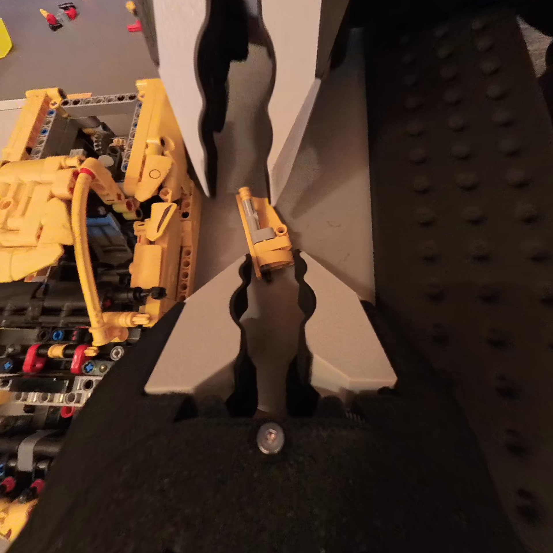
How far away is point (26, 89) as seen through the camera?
0.765 ft

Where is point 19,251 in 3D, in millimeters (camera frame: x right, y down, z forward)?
(-108, -11, 97)

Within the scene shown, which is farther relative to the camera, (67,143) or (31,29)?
(31,29)

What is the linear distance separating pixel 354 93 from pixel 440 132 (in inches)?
3.32

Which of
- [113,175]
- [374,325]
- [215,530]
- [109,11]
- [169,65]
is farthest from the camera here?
[109,11]

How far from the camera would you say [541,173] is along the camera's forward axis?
128mm

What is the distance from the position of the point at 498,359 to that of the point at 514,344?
0.41 inches

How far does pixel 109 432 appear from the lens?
0.05m

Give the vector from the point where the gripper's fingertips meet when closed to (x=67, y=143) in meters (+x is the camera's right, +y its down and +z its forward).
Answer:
(-0.147, -0.079, 0.010)

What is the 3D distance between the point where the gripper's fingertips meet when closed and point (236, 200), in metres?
0.06

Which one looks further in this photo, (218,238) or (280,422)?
(218,238)

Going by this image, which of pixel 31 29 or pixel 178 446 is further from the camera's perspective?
pixel 31 29

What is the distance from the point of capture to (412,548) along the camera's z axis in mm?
37

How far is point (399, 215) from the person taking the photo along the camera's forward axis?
0.14 meters

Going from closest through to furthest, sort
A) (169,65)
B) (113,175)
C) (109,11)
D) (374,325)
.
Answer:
(374,325) → (169,65) → (113,175) → (109,11)

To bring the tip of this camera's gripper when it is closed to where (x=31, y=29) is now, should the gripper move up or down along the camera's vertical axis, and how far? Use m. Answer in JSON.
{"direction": "up", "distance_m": 0.265}

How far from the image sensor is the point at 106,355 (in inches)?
5.28

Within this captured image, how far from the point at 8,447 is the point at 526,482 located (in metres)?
0.23

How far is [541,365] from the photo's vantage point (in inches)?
4.09

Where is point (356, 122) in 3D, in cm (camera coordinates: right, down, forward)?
(6.3, -12.2, 18.4)

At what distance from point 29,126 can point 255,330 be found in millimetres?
195

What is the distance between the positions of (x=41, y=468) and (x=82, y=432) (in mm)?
105

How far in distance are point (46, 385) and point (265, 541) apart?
137mm

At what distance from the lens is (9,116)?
0.22m

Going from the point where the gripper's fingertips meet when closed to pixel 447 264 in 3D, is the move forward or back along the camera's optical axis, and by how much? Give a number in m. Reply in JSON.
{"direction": "back", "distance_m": 0.028}

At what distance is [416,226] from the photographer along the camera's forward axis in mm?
135

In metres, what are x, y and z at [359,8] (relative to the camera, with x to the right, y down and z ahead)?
(0.065, -0.208, 0.180)
